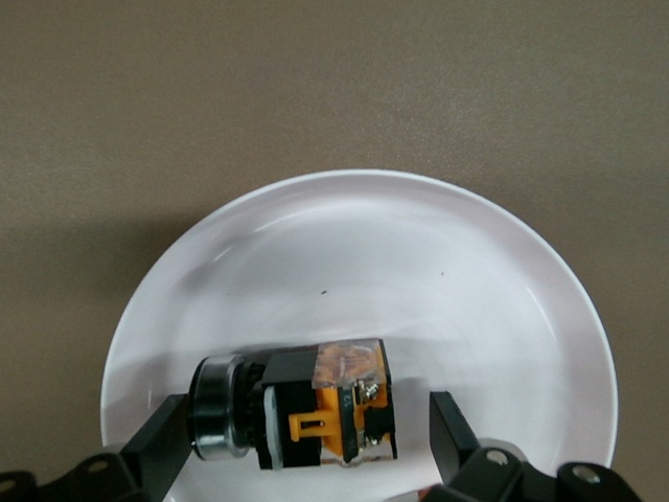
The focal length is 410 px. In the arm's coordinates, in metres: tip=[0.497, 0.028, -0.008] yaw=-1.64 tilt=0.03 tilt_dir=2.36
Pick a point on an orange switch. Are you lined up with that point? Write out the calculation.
Orange switch: at (303, 408)
Going straight down, the gripper lands at: (310, 399)
Offset right in the picture ~ 0.001 m
Offset up in the picture ~ 0.017 m, ignoring height (the point only appears below the landing spot because of the viewpoint)
Picture right, in the arm's axes = (cos(yaw), sin(yaw)) = (cos(-1.64), sin(-1.64)) = (-0.069, -0.998)
Picture up, in the arm's axes = (-sin(yaw), cos(yaw)) = (0.998, -0.069)
Move = offset right * picture right + offset up * picture up = 0.001 * (-0.069, -0.998) + 0.017 * (0.998, -0.069) = (0.017, -0.002) m
Target = tip + move = (0.497, 0.028) + (0.017, -0.002) = (0.514, 0.026) m
Distance to move = sqrt(0.017**2 + (-0.002)**2) = 0.017 m
Lined up (within 0.02 m)? 0.017 < 0.02, so yes
